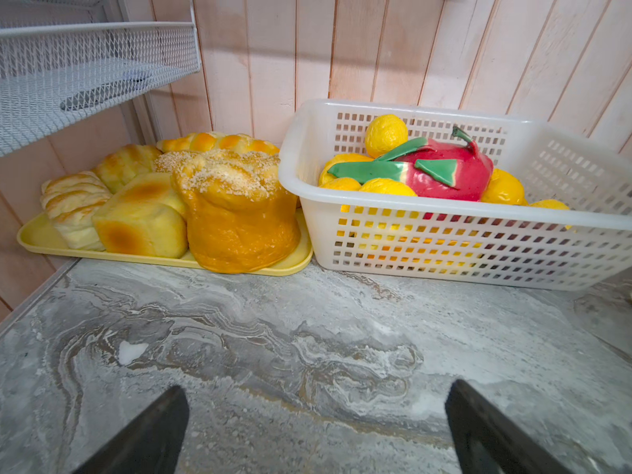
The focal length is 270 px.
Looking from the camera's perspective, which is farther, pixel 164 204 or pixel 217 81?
pixel 217 81

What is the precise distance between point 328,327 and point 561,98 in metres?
0.484

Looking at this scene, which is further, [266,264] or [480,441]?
[266,264]

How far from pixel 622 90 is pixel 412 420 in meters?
0.550

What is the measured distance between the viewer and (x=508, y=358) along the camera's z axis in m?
0.216

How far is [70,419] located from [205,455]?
92 mm

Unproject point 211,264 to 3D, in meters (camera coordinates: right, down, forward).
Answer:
(-0.097, 0.024, 0.244)

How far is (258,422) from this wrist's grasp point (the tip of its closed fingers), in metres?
0.105

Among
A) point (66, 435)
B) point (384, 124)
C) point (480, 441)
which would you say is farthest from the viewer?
point (384, 124)

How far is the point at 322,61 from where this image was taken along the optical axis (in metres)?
0.390

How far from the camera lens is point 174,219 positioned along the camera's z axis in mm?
250

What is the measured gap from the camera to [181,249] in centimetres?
26.0

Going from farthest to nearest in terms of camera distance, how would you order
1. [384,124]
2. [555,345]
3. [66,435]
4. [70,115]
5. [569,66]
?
[569,66] > [384,124] > [555,345] > [70,115] > [66,435]

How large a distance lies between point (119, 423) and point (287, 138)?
0.242 meters

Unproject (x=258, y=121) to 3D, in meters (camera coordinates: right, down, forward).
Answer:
(-0.092, -0.174, 0.433)

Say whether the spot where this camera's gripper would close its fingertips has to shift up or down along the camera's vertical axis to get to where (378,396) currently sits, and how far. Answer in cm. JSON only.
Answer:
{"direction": "down", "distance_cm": 5.3}

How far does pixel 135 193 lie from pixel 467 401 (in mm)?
308

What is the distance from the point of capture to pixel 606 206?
0.273 metres

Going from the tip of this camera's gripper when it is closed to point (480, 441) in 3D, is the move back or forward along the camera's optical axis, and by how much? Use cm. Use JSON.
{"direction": "back", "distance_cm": 1.9}

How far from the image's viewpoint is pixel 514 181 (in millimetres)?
310

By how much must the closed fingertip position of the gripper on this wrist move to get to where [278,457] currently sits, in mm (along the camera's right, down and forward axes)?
(-22, 71, 65)

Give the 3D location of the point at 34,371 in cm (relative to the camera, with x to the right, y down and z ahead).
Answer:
(-20.0, 8.9, 18.6)

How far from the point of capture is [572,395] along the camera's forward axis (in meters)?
0.196

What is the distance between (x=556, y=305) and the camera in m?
0.263

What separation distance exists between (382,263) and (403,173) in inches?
3.59

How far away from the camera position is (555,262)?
0.231m

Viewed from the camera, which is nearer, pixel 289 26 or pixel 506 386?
pixel 506 386
